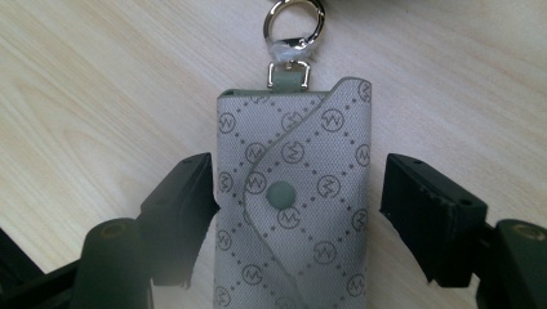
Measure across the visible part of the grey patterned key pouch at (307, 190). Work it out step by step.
Real size: about 5.9 cm
Edges: (217, 189), (367, 192)
Apparent size = sqrt((367 - 217)^2 + (192 - 189)^2) = 150 px
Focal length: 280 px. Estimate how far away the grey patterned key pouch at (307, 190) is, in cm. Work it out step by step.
Distance from the camera = focal length * real size / apparent size = 280 * 5.9 / 150 = 11.0 cm
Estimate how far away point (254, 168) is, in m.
0.105
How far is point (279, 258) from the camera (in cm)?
10.3
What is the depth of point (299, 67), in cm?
12.1
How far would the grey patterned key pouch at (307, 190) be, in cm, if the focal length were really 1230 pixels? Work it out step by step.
Distance from the camera = focal length * real size / apparent size = 1230 * 5.9 / 150 = 48.4 cm
